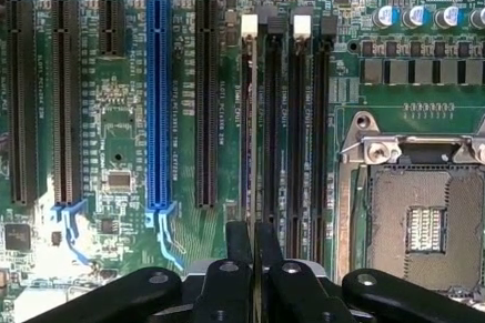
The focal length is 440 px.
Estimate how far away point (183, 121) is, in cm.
19.2
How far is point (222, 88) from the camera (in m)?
0.191
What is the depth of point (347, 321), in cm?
8.2
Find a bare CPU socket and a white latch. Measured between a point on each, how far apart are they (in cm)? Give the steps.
Bare CPU socket: at (426, 221), depth ≈ 18.8 cm
White latch: at (249, 22), depth ≈ 17.0 cm
Difference in the image plane ≈ 11.4 cm
Depth difference = 18.8 - 17.0 = 1.8 cm
Total distance = sqrt(difference in the image plane^2 + depth difference^2) = sqrt(11.4^2 + 1.8^2) = 11.5 cm
